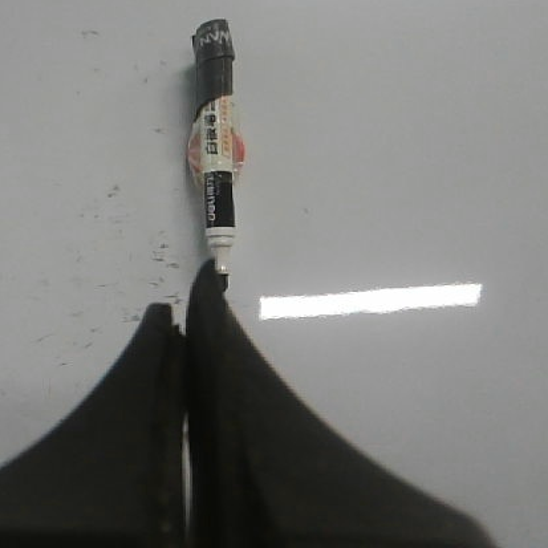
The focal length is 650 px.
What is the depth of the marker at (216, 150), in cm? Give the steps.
Actual size ≈ 12.8 cm
Opposite edges: (216, 20), (216, 271)
Size in the image = 271 − 20 = 251 px
Depth = focal length × actual size / size in the image = 650 × 12.8 / 251 = 33.1 cm
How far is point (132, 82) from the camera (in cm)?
35.9
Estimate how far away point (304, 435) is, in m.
0.077
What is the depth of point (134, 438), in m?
0.075
